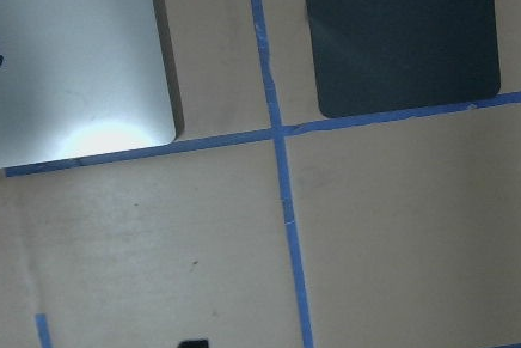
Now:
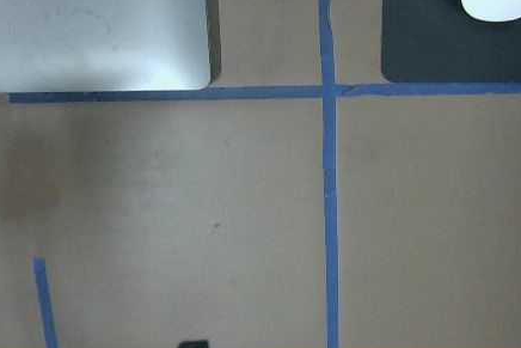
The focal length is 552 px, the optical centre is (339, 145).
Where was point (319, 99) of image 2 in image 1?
[270, 140]
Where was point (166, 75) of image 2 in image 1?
[138, 135]
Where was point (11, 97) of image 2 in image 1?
[7, 172]
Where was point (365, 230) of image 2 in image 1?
[325, 249]
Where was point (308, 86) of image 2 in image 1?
[260, 130]
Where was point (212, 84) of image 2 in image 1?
[177, 138]
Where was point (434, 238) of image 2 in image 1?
[386, 249]
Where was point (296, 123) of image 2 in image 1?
[254, 163]
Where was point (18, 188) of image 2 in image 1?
[17, 251]
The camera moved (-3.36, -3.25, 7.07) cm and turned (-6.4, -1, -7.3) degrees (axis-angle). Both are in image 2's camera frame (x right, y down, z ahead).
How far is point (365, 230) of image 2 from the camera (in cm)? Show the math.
Match in image 1: (325, 249)
Lens distortion: small
With the camera's turn undone = (325, 249) rotated by (6.4, 1, 7.3) degrees = (326, 184)
Parallax in y = 184 - 230 = -46 px
Pixels from centre = 184 - 145 = 39 px
Depth = (focal length × move down - pixels from centre × move ahead) / parallax = (552 × (-3.25) - 39 × 7.07) / (-46) = (-1794 - 275.73) / (-46) = -2069.73 / (-46) = 45.0 cm
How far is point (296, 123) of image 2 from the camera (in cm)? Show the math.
Match in image 1: (254, 163)
Lens distortion: small
With the camera's turn undone = (254, 163) rotated by (6.4, 1, 7.3) degrees = (266, 91)
Parallax in y = 91 - 123 = -32 px
Pixels from centre = 91 - 145 = -54 px
Depth = (focal length × move down - pixels from centre × move ahead) / parallax = (552 × (-3.25) - (-54) × 7.07) / (-32) = (-1794 - (-381.78)) / (-32) = -1412.22 / (-32) = 44.1 cm
